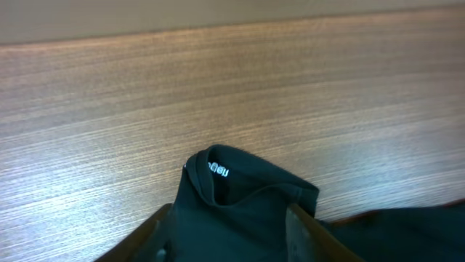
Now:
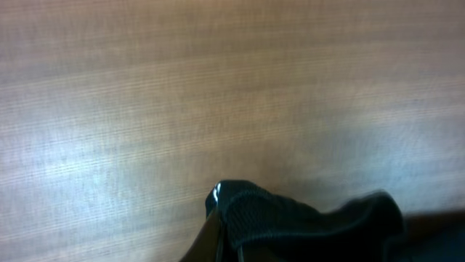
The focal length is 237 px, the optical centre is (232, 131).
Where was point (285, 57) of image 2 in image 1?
[247, 98]
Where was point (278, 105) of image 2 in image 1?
[244, 137]
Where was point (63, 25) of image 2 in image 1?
[68, 83]
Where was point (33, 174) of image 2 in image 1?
[42, 206]
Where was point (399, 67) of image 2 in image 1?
[338, 101]
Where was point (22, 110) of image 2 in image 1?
[34, 154]
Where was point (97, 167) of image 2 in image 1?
[97, 197]
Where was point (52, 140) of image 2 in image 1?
[59, 176]
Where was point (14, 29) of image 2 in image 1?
[28, 89]
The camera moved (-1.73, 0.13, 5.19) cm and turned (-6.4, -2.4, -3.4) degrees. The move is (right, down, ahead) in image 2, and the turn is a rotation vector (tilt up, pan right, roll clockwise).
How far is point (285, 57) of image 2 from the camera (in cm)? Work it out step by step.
In image 1: (247, 98)
Lens distortion: small
Corrected for the turn = (247, 98) rotated by (6.4, 2.4, 3.4) degrees = (260, 72)
Shift in x = 260 - 285 = -25 px
Pixels from centre = 260 - 232 = 28 px
Depth = (focal length * move right - pixels from centre * move ahead) / shift = (237 * (-1.73) - 28 * 5.19) / (-25) = (-410.01 - 145.32) / (-25) = -555.33 / (-25) = 22.2 cm
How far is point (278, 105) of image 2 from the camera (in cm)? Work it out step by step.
In image 1: (244, 137)
Lens distortion: small
Corrected for the turn = (244, 137) rotated by (6.4, 2.4, 3.4) degrees = (254, 111)
Shift in x = 254 - 278 = -24 px
Pixels from centre = 254 - 232 = 22 px
Depth = (focal length * move right - pixels from centre * move ahead) / shift = (237 * (-1.73) - 22 * 5.19) / (-24) = (-410.01 - 114.18) / (-24) = -524.19 / (-24) = 21.8 cm
